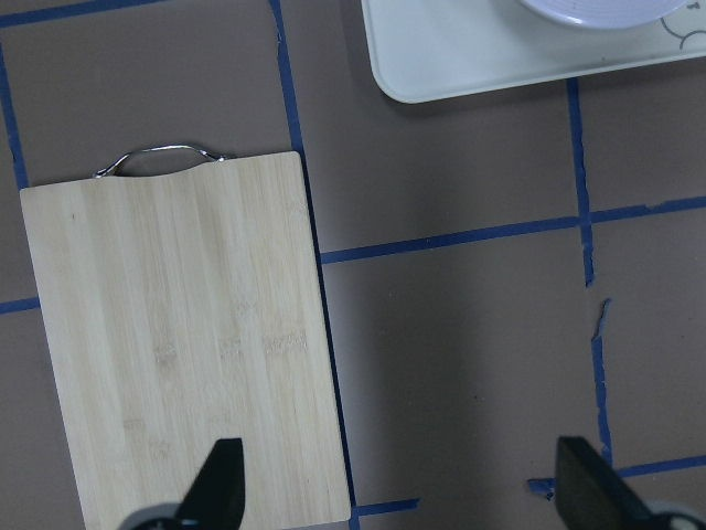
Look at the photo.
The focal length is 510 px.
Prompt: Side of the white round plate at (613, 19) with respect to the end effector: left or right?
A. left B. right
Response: B

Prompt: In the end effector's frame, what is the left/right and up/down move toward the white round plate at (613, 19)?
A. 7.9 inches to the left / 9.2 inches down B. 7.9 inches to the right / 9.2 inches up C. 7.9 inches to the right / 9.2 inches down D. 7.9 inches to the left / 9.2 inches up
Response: B

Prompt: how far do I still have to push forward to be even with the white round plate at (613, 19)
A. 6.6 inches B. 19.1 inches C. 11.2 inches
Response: C

